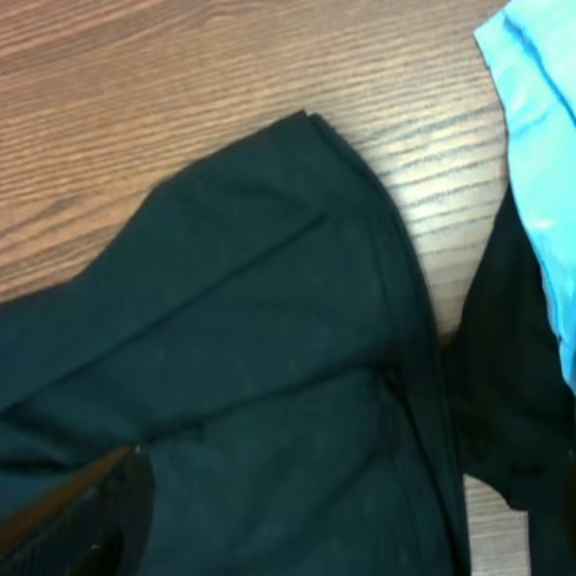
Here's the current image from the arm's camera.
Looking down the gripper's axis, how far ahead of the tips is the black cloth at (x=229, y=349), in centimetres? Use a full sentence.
Along where the gripper points, the separation between its tips and the black cloth at (x=229, y=349) is 19.0 cm.
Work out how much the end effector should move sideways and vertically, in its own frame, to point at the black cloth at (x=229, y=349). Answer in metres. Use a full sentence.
Aligning the claw with the black cloth at (x=229, y=349) in the gripper frame takes 0.075 m left and 0.090 m down.
